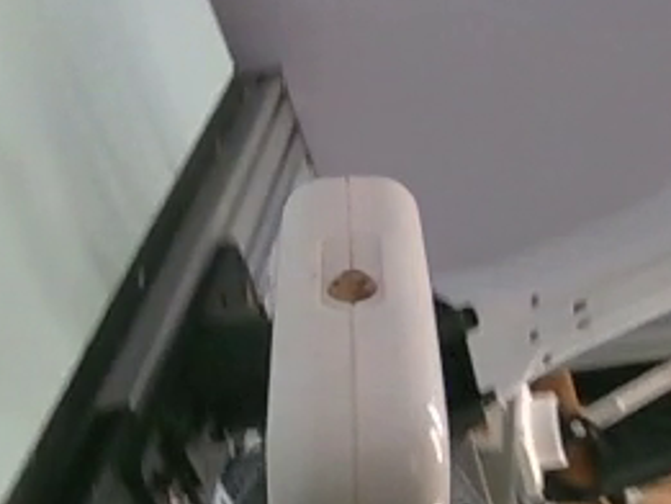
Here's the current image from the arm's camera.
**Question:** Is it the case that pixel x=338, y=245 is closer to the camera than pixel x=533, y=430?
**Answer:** yes

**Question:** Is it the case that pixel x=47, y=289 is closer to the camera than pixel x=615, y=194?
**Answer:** yes

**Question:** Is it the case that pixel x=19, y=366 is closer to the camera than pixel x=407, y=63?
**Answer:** yes

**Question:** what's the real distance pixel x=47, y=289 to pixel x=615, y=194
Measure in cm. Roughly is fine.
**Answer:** 50

